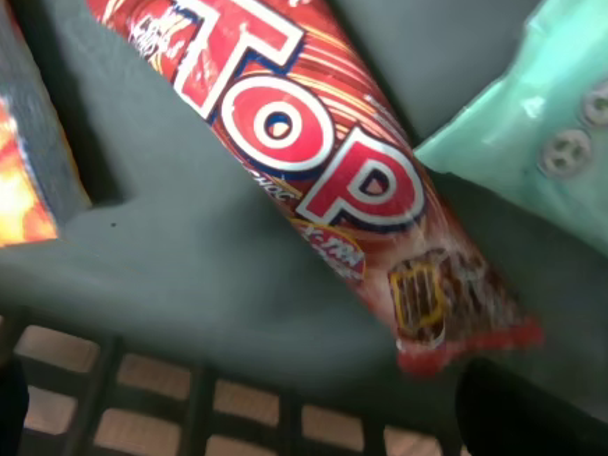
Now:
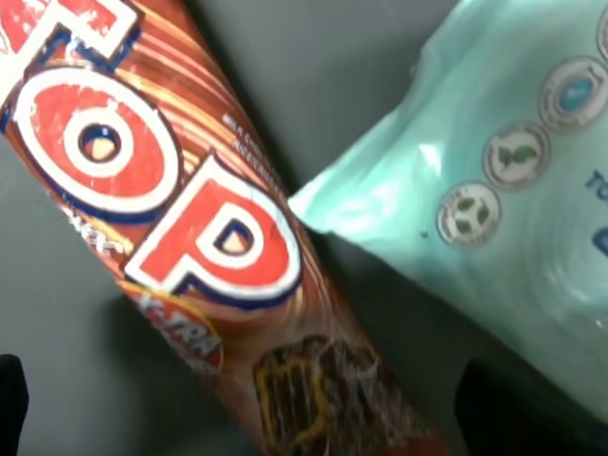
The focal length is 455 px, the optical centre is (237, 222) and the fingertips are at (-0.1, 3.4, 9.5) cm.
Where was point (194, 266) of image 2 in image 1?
[345, 204]
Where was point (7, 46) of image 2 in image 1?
[214, 67]
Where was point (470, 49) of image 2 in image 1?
[570, 18]
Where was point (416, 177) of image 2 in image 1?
[519, 128]
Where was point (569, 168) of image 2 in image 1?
out of view
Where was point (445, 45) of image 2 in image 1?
[547, 18]
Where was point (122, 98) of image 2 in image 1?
[292, 92]
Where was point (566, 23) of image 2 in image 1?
out of view
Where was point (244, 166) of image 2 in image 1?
[381, 130]
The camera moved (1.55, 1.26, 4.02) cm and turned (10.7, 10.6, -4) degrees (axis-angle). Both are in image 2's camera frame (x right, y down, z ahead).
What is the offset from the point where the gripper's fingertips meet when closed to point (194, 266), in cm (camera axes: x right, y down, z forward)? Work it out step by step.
In image 1: (345, 204)
Lens distortion: small
Without the rotation = (345, 204) rotated by (-10.7, -10.6, 4) degrees = (257, 294)
Parallax in x = 257 - 194 = 63 px
Pixels from centre = 257 - 237 = 20 px
Depth = (focal length * move right - pixels from centre * move ahead) / parallax = (455 * 1.55 - 20 * 4.02) / 63 = (705.25 - 80.4) / 63 = 624.85 / 63 = 9.9 cm
Right of the camera = (x - centre x) * depth / focal length = (194 - 237) * 9.9 / 455 = -0.9 cm
Down from the camera = (y - centre y) * depth / focal length = (266 - 222) * 9.9 / 455 = 1.0 cm
Offset = (right, down, depth) - fingertips = (-0.9, 1.0, 9.9) - (-0.1, 3.4, 9.5) = (-0.8, -2.4, 0.4) cm
Between the fingers? no
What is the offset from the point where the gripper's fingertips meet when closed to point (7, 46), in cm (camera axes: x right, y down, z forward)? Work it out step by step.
In image 1: (214, 67)
Lens distortion: small
Without the rotation = (214, 67) rotated by (-10.7, -10.6, 4) degrees = (139, 151)
Parallax in x = 139 - 7 = 132 px
Pixels from centre = 139 - 237 = -98 px
Depth = (focal length * move right - pixels from centre * move ahead) / parallax = (455 * 1.55 - (-98) * 4.02) / 132 = (705.25 - (-393.96)) / 132 = 1099.21 / 132 = 8.3 cm
Right of the camera = (x - centre x) * depth / focal length = (7 - 237) * 8.3 / 455 = -4.2 cm
Down from the camera = (y - centre y) * depth / focal length = (46 - 222) * 8.3 / 455 = -3.2 cm
Offset = (right, down, depth) - fingertips = (-4.2, -3.2, 8.3) - (-0.1, 3.4, 9.5) = (-4.1, -6.6, -1.2) cm
Between the fingers? no
